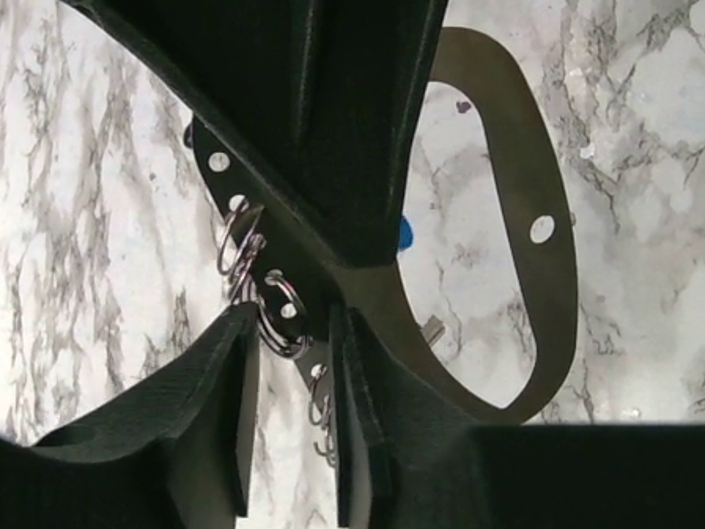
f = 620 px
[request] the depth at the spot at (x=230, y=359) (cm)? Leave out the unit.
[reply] 10.9
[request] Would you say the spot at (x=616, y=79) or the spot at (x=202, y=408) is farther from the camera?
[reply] spot at (x=616, y=79)
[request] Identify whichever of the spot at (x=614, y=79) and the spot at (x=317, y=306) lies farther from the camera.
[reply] spot at (x=614, y=79)
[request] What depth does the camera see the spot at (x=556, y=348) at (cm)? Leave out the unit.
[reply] 18.6
